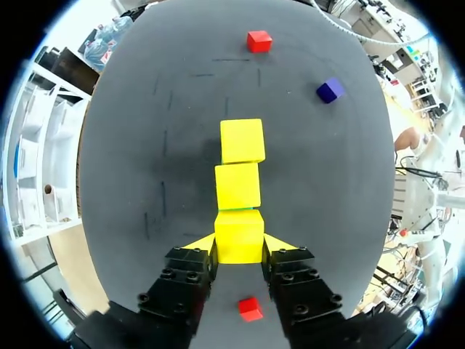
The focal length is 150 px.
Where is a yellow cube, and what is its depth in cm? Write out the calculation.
Pixel: (239, 236)
Edge pixels: (215, 238), (264, 235)
Apparent size = √((264 − 215)² + (238 − 235)²) = 49 px
True size ≈ 3.2 cm
Depth = focal length × true size / apparent size = 150 × 3.2 / 49 = 9.8 cm
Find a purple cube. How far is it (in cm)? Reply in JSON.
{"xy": [329, 89], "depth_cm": 17.5}
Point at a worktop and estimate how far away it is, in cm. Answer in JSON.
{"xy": [145, 146], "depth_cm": 18.7}
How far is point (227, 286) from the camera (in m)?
0.20
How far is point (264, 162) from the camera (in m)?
0.20
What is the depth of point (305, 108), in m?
0.20
